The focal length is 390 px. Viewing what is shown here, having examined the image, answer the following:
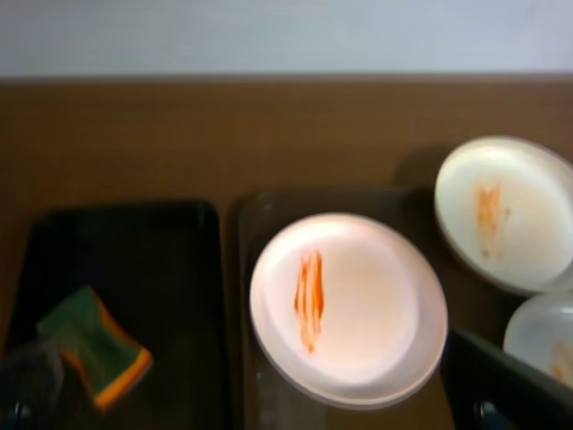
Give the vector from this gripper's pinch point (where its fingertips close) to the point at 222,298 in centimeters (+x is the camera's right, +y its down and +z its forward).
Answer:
(-5.6, 4.9, 29.1)

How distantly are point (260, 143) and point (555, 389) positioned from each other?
0.46 metres

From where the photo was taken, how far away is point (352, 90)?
0.58 metres

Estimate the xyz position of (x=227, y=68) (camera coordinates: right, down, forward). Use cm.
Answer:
(-9.0, -22.0, 57.6)

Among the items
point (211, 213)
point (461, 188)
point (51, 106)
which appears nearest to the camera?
point (211, 213)

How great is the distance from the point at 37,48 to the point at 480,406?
2.087 feet

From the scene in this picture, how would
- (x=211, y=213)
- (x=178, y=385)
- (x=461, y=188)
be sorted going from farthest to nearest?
(x=461, y=188) → (x=211, y=213) → (x=178, y=385)

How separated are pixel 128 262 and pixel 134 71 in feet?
1.03

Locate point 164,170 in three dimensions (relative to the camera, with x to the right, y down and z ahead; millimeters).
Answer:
(-152, -56, 470)

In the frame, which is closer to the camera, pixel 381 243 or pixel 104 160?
pixel 381 243

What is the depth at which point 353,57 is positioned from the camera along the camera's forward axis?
0.59 metres

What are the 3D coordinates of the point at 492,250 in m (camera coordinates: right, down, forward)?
(0.222, 0.038, 0.439)

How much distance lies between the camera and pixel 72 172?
457 mm

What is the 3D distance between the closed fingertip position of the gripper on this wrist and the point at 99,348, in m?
0.29

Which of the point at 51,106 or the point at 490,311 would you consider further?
the point at 51,106

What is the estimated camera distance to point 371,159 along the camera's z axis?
50.9 cm

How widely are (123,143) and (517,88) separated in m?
0.58

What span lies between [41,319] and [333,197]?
0.33m

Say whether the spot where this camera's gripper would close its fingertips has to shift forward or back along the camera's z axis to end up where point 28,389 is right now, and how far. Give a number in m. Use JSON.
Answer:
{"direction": "back", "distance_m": 0.018}

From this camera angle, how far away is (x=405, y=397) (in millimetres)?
351

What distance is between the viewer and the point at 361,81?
0.60 meters

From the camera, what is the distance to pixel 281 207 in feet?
1.49

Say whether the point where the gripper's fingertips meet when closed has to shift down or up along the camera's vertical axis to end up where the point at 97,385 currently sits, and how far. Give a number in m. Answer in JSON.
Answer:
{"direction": "down", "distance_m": 0.107}

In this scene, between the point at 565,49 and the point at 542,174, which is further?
the point at 565,49

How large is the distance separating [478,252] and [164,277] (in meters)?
0.33

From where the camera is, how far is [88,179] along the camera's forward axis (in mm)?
453

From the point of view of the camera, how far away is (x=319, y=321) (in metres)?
0.38
